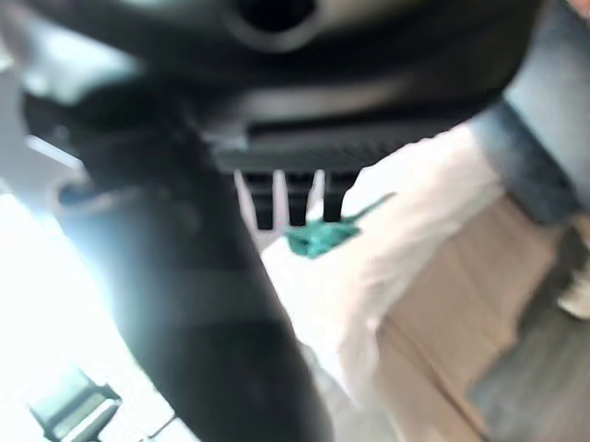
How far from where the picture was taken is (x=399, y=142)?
7.4 cm

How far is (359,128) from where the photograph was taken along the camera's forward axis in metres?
0.070

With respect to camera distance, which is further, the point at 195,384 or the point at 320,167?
the point at 320,167

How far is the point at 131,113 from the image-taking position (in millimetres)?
54

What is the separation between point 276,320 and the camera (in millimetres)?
60

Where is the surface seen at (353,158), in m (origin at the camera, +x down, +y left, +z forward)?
(-0.023, -0.019, 0.088)

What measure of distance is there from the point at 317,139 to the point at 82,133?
0.051 m

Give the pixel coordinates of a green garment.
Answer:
(318,238)

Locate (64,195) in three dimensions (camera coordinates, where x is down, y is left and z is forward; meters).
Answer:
(-0.006, 0.041, 0.049)

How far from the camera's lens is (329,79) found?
58 mm

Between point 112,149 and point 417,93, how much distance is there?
0.207ft

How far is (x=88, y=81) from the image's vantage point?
54 millimetres

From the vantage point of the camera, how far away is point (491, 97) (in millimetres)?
64

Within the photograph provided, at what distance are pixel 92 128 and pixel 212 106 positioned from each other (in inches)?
0.94

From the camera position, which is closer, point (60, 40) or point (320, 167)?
point (60, 40)

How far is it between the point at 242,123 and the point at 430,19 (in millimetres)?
43

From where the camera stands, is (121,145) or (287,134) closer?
(121,145)

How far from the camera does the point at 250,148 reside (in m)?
0.080
